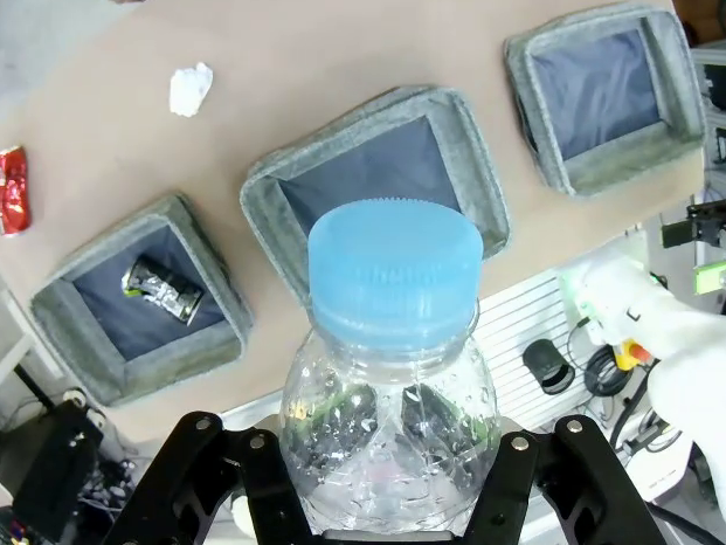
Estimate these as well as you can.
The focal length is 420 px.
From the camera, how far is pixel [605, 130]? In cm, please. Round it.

~55 centimeters

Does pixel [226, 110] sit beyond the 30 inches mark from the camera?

No

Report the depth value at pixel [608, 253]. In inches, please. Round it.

~29 inches

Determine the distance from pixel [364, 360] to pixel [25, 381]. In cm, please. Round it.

~198 centimeters

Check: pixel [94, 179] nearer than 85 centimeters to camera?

Yes

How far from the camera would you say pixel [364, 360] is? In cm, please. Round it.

~9 centimeters

